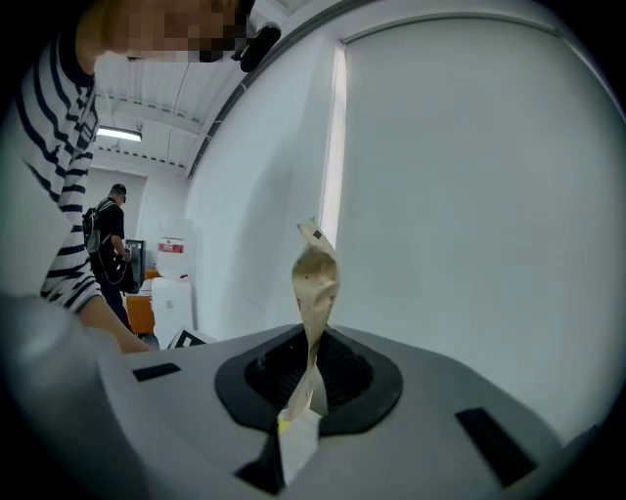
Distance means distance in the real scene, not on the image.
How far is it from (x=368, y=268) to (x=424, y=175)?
10.08 inches

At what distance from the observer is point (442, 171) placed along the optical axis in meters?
0.246

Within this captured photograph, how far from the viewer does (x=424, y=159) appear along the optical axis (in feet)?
0.886

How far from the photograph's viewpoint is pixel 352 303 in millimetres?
352

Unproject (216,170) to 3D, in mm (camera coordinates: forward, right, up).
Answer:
(838, -670, 543)

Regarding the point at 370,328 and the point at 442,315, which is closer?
the point at 442,315

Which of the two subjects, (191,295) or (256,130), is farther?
(191,295)

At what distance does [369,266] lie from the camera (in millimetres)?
338

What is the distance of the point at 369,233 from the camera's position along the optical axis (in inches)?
13.60

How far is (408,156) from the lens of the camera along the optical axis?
0.966ft

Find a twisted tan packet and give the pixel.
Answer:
(316,279)

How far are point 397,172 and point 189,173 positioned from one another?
4064 mm

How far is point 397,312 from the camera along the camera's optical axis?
285 mm

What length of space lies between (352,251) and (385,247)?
8.3cm

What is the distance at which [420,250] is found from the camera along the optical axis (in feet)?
0.893

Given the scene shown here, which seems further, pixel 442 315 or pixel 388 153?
pixel 388 153

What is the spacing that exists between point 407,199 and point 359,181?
13.8 centimetres

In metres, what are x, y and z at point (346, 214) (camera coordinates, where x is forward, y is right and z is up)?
(0.388, 0.087, 0.094)
